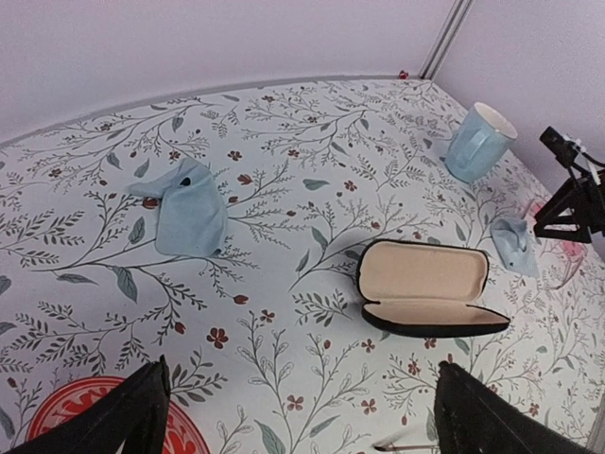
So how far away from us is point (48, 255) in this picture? Roughly 0.232 m.
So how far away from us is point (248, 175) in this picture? Roughly 0.352 m.
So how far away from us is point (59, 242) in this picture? Roughly 0.242 m.
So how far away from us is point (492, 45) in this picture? Roughly 0.592 m.
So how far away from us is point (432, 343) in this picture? Roughly 0.281 m.
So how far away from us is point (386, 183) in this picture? Roughly 0.406 m.
